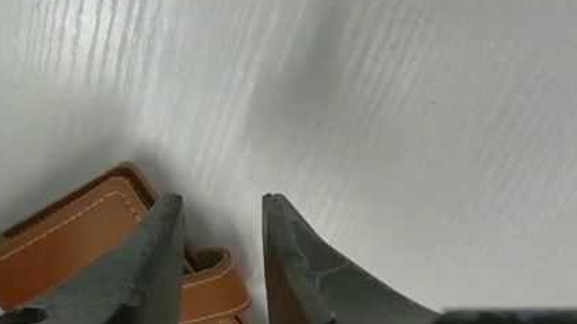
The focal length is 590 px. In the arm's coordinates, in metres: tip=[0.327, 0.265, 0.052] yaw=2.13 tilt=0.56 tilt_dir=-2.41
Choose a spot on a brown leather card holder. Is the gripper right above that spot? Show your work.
Brown leather card holder: pixel (29, 258)
Going straight down, the gripper lands at: (236, 146)
Gap right in the picture ≈ -0.068 m
Gap up in the picture ≈ -0.037 m
Picture right, in the arm's axes = (cos(yaw), sin(yaw)) = (cos(2.13), sin(2.13)) = (-0.531, 0.848)
Picture up, in the arm's axes = (-sin(yaw), cos(yaw)) = (-0.848, -0.531)
Move = gap right × picture right + gap up × picture up = -0.068 × (-0.531, 0.848) + (-0.037) × (-0.848, -0.531) = (0.067, -0.038) m
Goal = tip + move = (0.327, 0.265) + (0.067, -0.038) = (0.394, 0.227) m
Length of the move = √(0.067² + (-0.038)²) = 0.077 m
Lined up (within 0.02 m)? 0.077 ≥ 0.02, so no
